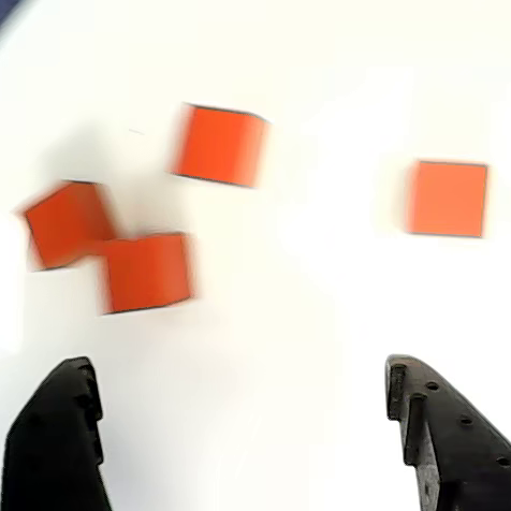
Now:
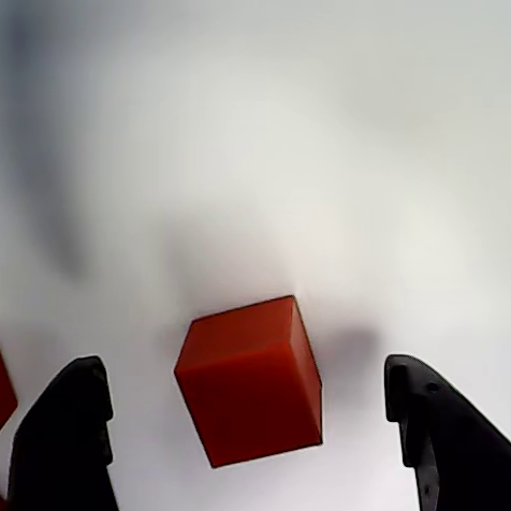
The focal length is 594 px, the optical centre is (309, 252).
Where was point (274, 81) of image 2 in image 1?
[487, 68]
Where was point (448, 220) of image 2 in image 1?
out of view
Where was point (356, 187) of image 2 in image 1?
out of view
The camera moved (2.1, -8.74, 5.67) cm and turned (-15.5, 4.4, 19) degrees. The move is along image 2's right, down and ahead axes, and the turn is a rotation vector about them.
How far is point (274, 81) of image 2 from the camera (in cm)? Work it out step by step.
Match in image 1: (487, 68)
Lens distortion: too large to triangulate
Depth by eye ≈ 9.6 cm
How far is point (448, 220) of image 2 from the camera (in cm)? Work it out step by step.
Match in image 1: out of view, so can't triangulate
Depth by eye ≈ 10.2 cm
